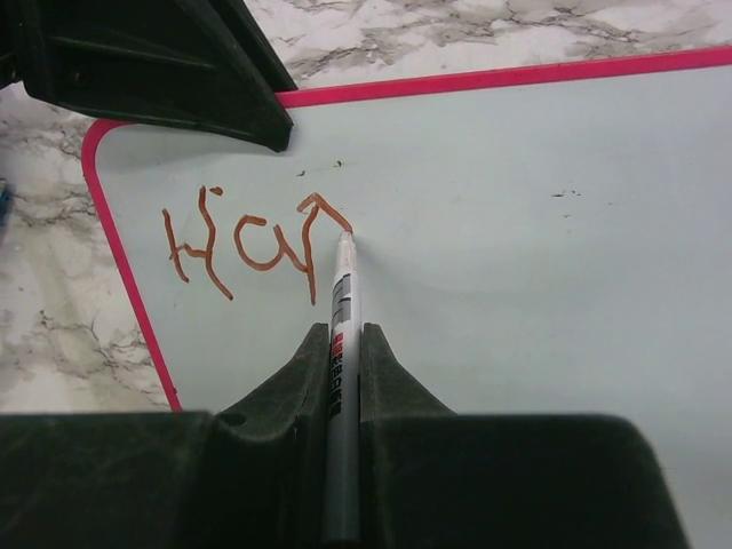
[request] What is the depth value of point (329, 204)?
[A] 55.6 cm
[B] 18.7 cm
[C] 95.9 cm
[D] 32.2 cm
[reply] [B] 18.7 cm
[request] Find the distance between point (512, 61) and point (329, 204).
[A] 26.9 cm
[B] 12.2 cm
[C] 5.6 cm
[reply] [A] 26.9 cm
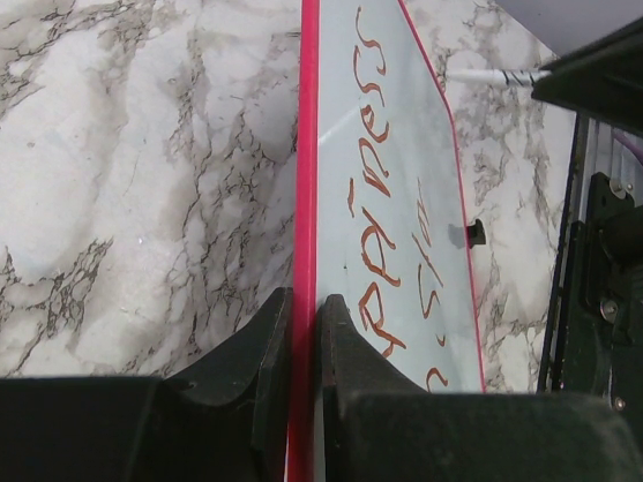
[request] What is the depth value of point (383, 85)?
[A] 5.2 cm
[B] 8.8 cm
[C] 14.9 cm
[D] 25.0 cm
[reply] [D] 25.0 cm
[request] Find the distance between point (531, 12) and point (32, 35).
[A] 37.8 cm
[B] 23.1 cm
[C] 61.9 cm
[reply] [C] 61.9 cm
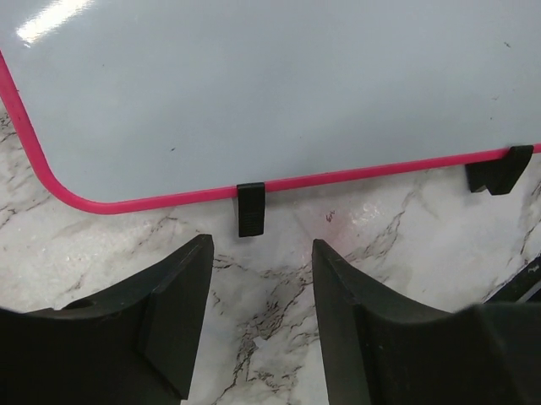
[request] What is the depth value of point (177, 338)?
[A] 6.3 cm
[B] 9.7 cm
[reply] [B] 9.7 cm
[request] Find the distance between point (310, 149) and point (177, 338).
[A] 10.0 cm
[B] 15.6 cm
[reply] [A] 10.0 cm
